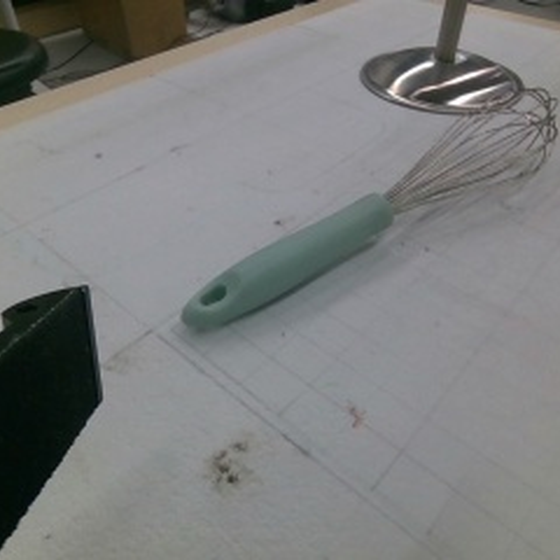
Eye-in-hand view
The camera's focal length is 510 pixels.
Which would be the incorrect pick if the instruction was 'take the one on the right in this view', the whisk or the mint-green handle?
the mint-green handle
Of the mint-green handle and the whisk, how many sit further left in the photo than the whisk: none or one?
one
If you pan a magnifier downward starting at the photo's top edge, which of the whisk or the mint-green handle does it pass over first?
the whisk
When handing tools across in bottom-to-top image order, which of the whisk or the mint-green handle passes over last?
the whisk
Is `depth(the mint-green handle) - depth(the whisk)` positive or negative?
negative
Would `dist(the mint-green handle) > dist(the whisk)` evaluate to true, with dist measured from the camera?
no
